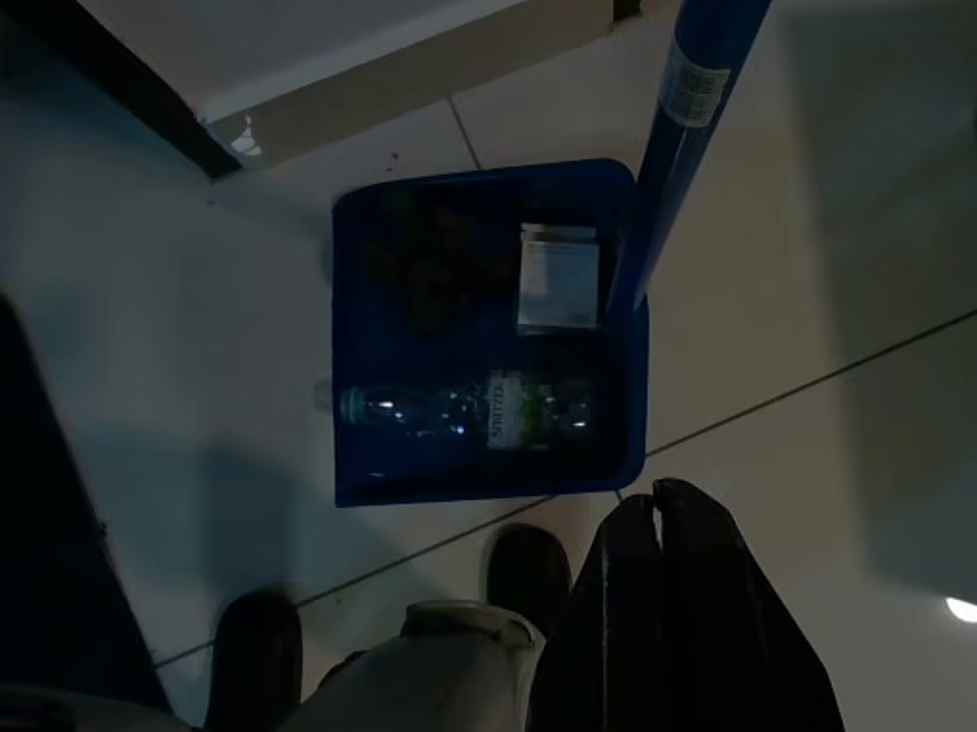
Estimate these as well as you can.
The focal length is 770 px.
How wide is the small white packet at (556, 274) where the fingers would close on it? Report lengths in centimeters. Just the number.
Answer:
6.6
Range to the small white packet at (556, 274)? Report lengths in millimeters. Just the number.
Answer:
649
